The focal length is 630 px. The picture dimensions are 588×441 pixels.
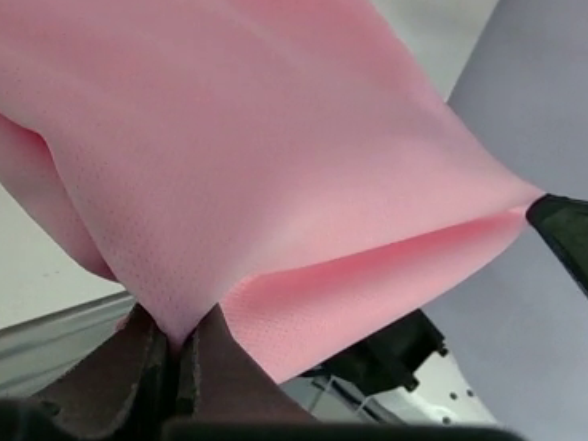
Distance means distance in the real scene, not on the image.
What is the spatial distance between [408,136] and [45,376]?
11.88 inches

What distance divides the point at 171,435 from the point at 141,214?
95mm

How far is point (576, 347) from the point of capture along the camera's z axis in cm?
78.0

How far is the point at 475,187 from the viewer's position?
0.862 ft

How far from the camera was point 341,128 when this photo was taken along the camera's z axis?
0.664 ft

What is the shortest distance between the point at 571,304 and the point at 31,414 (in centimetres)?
81.6

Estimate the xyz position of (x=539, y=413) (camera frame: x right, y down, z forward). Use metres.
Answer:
(0.302, 0.240, 0.819)

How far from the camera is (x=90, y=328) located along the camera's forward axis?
416 millimetres

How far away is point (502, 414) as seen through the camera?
33.28 inches

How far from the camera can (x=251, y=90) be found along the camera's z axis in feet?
0.59

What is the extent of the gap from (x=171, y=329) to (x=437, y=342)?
48.3 cm

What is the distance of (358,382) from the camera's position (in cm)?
54.6

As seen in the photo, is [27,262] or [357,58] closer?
[357,58]

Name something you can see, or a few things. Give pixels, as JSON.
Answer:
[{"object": "pink cloth", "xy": [213, 123]}]

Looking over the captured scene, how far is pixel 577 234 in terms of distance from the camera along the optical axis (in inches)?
12.35

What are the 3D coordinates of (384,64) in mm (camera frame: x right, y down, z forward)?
(35, -61, 252)

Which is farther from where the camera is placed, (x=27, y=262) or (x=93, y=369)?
(x=27, y=262)

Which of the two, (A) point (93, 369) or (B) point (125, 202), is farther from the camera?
(B) point (125, 202)
